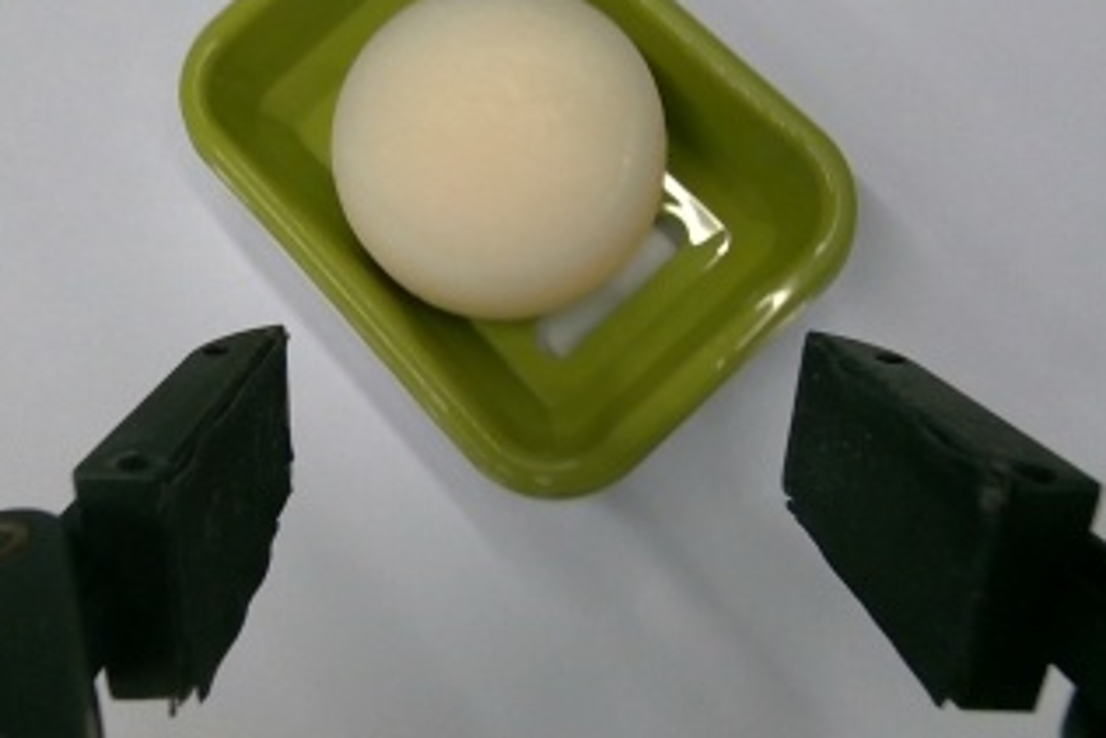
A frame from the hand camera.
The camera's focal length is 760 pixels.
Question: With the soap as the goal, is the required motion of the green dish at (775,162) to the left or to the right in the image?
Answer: left

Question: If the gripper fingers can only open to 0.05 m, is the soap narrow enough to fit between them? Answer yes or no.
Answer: no

